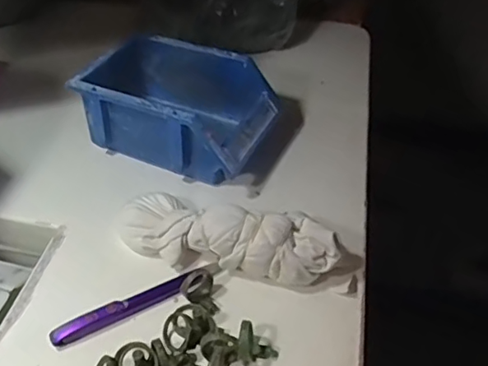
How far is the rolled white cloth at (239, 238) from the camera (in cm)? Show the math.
Endpoints: (118, 226), (361, 258)
Real span: about 19.8 cm
Span in the image = sqrt((361 - 118)^2 + (258 - 226)^2) = 245 px
Focal length: about 550 px
Distance = focal length * real span / span in the image = 550 * 19.8 / 245 = 44.4 cm
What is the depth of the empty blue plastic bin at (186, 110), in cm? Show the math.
Endpoints: (74, 76), (263, 138)
Real span: about 19.8 cm
Span in the image = sqrt((263 - 74)^2 + (138 - 76)^2) = 199 px
Distance = focal length * real span / span in the image = 550 * 19.8 / 199 = 54.7 cm
